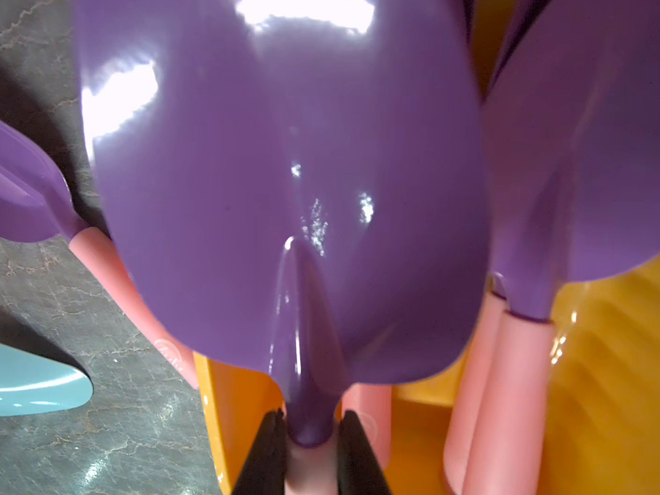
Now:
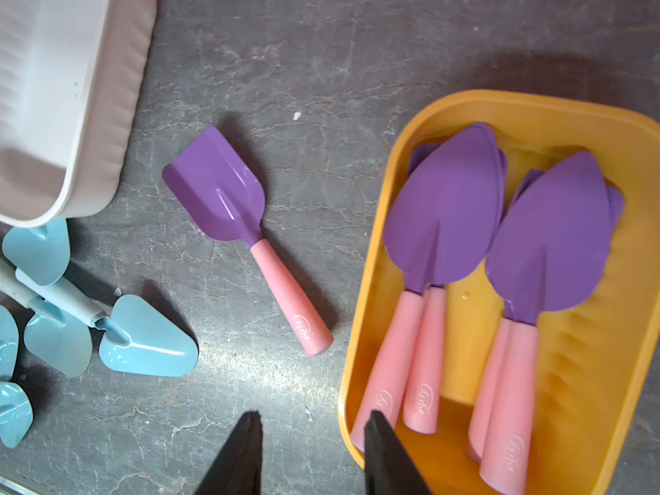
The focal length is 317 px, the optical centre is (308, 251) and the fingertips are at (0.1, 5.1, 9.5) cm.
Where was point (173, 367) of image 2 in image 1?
[66, 400]
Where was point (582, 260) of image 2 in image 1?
out of view
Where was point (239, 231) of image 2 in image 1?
[52, 222]
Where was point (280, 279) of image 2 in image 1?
[124, 290]
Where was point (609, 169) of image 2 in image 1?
out of view
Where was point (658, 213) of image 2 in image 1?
out of view
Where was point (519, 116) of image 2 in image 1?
out of view
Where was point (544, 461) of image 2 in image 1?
out of view
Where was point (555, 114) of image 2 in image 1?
out of view
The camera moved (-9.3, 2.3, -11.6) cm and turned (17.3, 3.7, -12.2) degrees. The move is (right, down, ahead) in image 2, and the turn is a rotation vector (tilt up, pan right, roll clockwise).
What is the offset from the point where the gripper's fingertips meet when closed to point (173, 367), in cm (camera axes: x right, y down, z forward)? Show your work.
Match in image 1: (66, 400)
Lens distortion: small
With the camera's turn undone = (66, 400) rotated by (-17.3, -3.7, 12.2) degrees = (-68, 477)
Shift in x = -68 - 173 = -241 px
Pixels from centre = -68 - 308 = -376 px
Depth = (focal length × move right - pixels from centre × move ahead) / shift = (317 × (-9.3) - (-376) × (-11.6)) / (-241) = (-2948.1 - 4361.6) / (-241) = -7309.7 / (-241) = 30.3 cm
Right of the camera ≈ -13.0 cm
Down from the camera ≈ 10.3 cm
From the fingertips = (right, down, depth) - fingertips = (-13.0, 10.3, 30.3) - (0.1, 5.1, 9.5) = (-13.1, 5.2, 20.8) cm
Between the fingers? no
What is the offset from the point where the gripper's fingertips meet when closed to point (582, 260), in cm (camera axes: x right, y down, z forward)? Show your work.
Match in image 1: out of view, so can't triangulate
Estimated depth ≈ 21.7 cm
Right of the camera = (x - centre x) × depth / focal length = (582 - 308) × 21.7 / 317 = 18.8 cm
Down from the camera = (y - centre y) × depth / focal length = (260 - 251) × 21.7 / 317 = 0.6 cm
From the fingertips = (right, down, depth) - fingertips = (18.8, 0.6, 21.7) - (0.1, 5.1, 9.5) = (18.7, -4.5, 12.2) cm
Between the fingers? no
